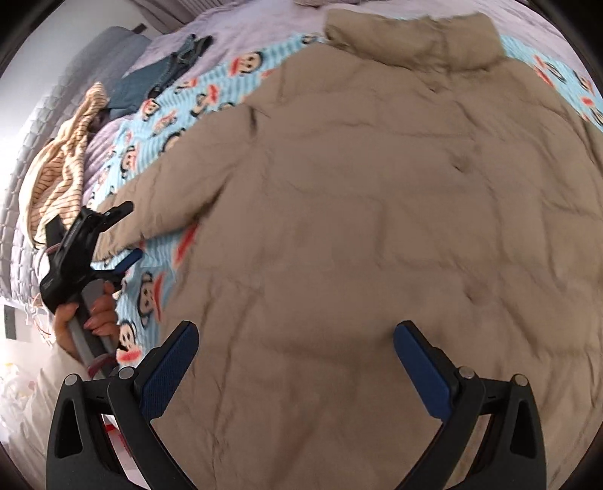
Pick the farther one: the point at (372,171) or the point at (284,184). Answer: the point at (284,184)
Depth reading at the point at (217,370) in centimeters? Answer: about 18.0 centimetres
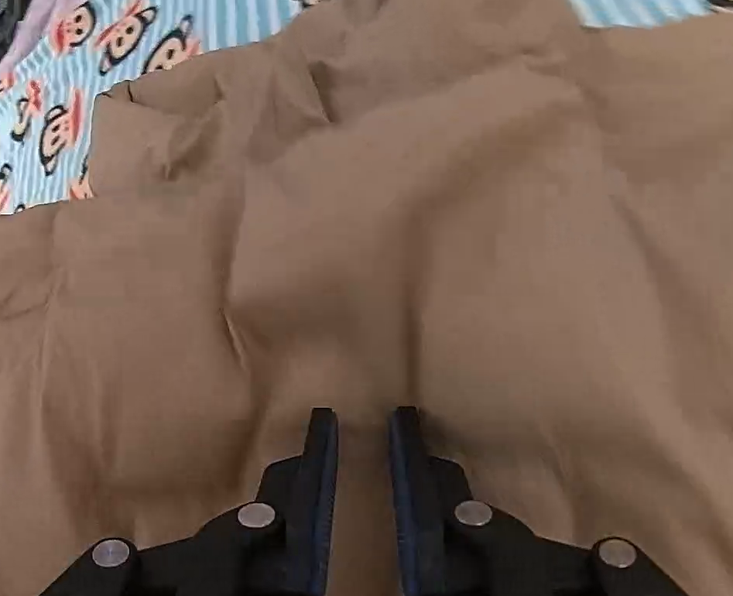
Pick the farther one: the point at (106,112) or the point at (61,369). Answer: the point at (106,112)
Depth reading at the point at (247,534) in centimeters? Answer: about 7.0 centimetres
